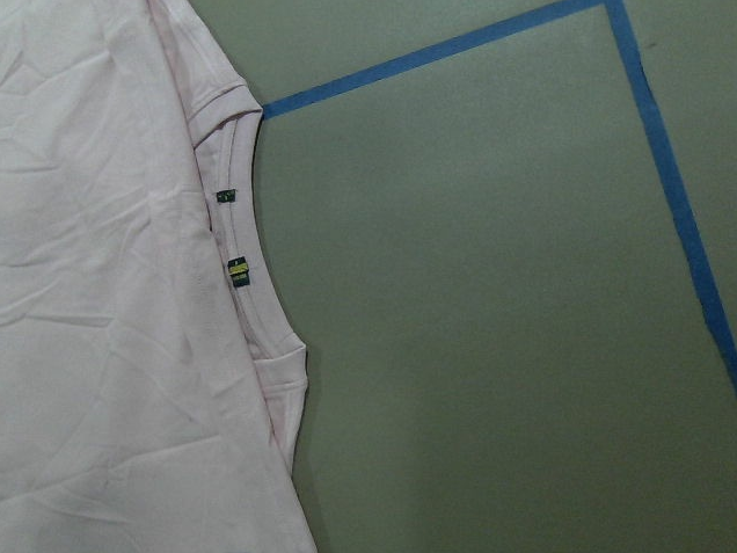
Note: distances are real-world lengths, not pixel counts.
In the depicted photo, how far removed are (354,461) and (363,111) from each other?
208 mm

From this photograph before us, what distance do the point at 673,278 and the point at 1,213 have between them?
1.418 ft

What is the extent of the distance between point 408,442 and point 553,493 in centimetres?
8.0

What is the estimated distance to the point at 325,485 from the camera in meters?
0.311

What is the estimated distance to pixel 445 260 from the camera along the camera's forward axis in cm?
30.6

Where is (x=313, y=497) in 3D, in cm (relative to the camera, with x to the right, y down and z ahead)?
(-3.2, 12.9, 31.2)

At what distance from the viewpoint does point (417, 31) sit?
1.059ft

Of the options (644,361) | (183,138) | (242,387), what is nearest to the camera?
(644,361)

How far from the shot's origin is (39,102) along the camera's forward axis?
386 millimetres

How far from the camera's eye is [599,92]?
295mm

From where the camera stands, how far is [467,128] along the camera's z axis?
1.018 ft

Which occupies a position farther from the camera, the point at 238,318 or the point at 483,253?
the point at 238,318

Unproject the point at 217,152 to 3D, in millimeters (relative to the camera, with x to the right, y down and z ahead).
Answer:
(-97, -80, 344)

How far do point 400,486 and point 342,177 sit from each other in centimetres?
18.3

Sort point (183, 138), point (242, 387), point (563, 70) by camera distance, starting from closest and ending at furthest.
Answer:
point (563, 70) < point (242, 387) < point (183, 138)

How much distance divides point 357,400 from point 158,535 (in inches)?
6.04

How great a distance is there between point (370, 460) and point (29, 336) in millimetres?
246

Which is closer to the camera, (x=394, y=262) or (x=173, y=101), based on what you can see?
(x=394, y=262)

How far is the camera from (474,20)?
12.41 inches

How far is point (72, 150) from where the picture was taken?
37.0cm

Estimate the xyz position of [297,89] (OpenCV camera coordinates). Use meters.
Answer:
(-0.045, -0.118, 0.338)

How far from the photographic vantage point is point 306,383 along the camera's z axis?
0.319 meters

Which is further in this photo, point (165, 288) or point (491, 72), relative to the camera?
point (165, 288)
